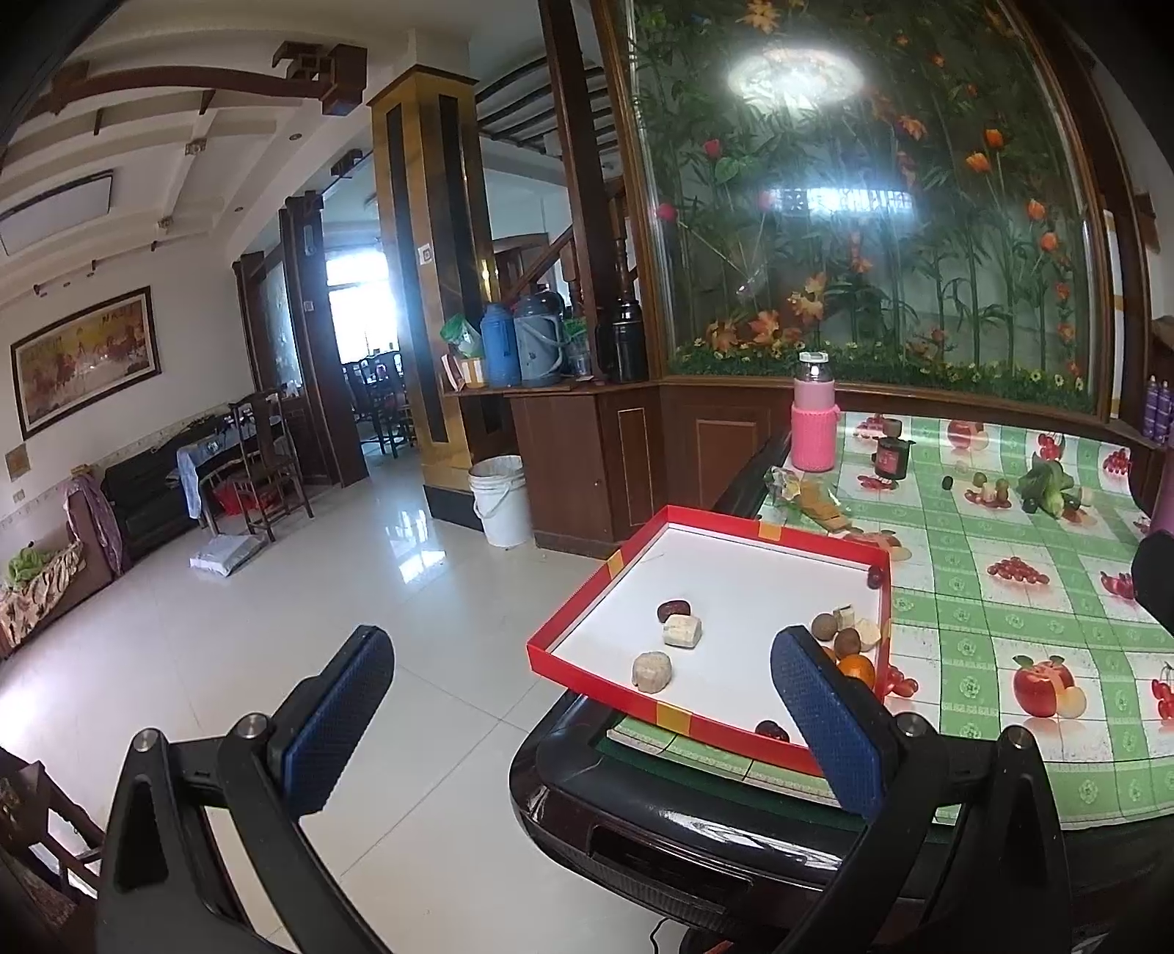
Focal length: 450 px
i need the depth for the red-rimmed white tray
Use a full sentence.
The camera is separated from the red-rimmed white tray by 0.4 m.
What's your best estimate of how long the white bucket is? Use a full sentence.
Based on the photo, the length of the white bucket is estimated at 0.4 m.
